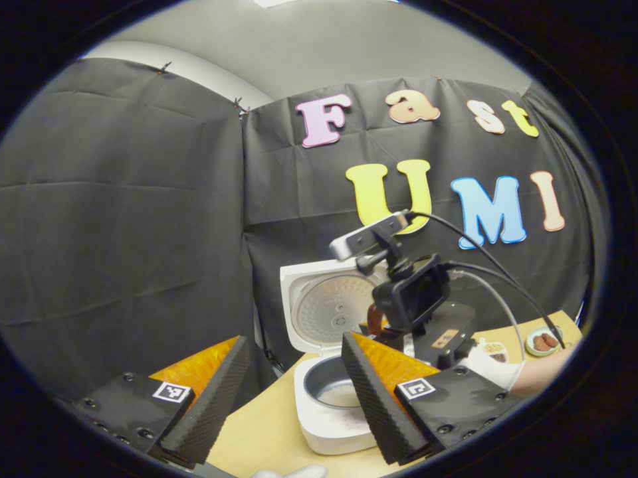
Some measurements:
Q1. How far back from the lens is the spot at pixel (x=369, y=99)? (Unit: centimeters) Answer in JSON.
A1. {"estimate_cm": 85.2}

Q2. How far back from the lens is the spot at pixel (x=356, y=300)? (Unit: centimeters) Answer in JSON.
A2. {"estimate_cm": 45.9}

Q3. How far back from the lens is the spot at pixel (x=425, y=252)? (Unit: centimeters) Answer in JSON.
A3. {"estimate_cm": 78.5}

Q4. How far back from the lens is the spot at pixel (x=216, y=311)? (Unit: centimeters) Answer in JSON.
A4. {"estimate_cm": 74.8}

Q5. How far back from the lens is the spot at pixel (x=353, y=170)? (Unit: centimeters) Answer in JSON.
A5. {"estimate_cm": 86.6}

